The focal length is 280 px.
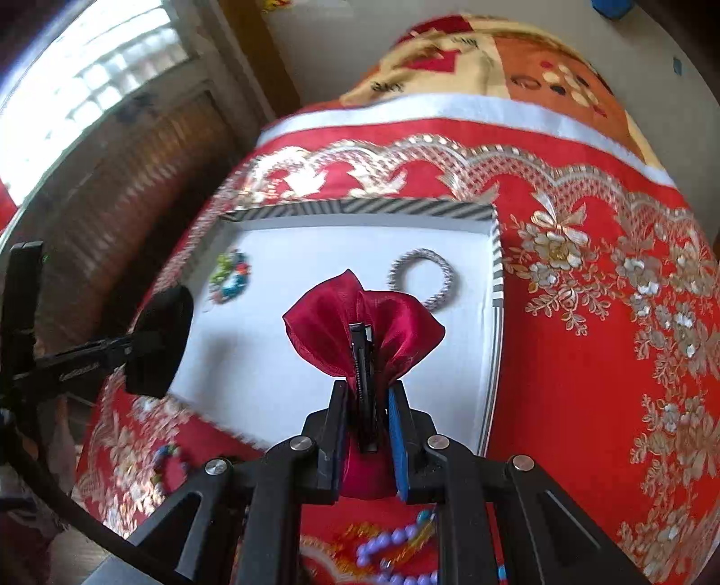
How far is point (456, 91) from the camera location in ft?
0.883

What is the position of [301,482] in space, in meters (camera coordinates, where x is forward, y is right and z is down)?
(0.066, -0.017, 0.045)

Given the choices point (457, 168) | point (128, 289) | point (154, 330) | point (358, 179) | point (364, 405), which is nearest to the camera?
point (364, 405)

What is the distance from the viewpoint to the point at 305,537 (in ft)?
0.494

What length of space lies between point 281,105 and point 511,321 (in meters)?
0.796

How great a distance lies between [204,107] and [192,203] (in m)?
0.241

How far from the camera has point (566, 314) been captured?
0.183 metres

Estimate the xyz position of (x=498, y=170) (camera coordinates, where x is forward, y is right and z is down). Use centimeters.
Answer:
(25.3, 15.3, -16.8)

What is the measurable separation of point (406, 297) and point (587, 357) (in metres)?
0.162

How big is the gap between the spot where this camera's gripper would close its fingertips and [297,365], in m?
0.105

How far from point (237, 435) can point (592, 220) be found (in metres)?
0.410

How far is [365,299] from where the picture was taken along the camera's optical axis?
130mm

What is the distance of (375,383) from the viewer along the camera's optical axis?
0.111 metres

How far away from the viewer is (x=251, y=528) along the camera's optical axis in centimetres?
4.4

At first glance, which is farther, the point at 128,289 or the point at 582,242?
the point at 128,289

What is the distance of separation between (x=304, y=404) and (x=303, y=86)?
2.724 ft

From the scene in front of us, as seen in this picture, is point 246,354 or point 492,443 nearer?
point 492,443

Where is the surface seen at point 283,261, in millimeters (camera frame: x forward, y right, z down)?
(285, -85, -62)

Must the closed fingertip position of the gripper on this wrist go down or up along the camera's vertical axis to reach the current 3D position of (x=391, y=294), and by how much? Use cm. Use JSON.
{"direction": "up", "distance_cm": 4.8}

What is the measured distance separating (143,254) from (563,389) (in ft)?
2.223

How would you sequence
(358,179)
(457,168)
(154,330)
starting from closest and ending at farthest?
(154,330)
(457,168)
(358,179)

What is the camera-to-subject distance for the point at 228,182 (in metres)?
0.423

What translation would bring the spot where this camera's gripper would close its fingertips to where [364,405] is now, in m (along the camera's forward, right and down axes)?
(-0.022, 0.000, -0.002)

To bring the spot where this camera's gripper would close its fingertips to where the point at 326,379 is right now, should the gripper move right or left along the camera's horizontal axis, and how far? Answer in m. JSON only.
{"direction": "left", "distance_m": 0.029}

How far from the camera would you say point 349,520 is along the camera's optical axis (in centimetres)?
15.2

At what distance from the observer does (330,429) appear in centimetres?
8.5

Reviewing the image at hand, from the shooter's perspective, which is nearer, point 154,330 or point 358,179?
point 154,330
